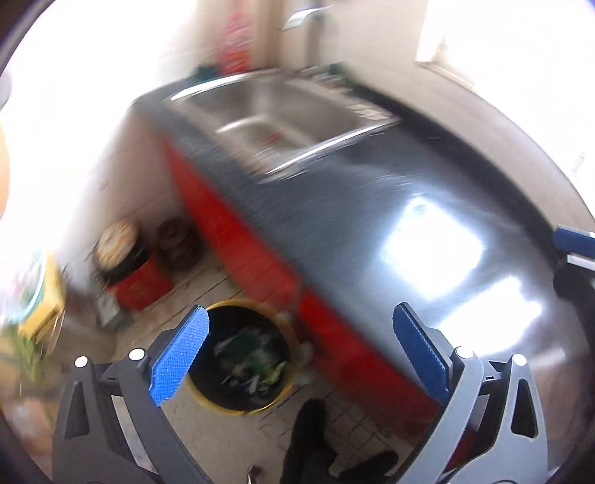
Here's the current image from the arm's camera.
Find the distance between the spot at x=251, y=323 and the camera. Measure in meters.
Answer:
0.566 m
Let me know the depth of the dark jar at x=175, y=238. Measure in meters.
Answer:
0.881 m
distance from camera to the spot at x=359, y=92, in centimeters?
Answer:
53.1 cm
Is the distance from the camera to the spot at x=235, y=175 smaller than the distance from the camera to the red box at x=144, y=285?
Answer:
yes
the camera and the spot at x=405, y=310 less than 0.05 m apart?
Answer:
no
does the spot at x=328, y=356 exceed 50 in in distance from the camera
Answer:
no
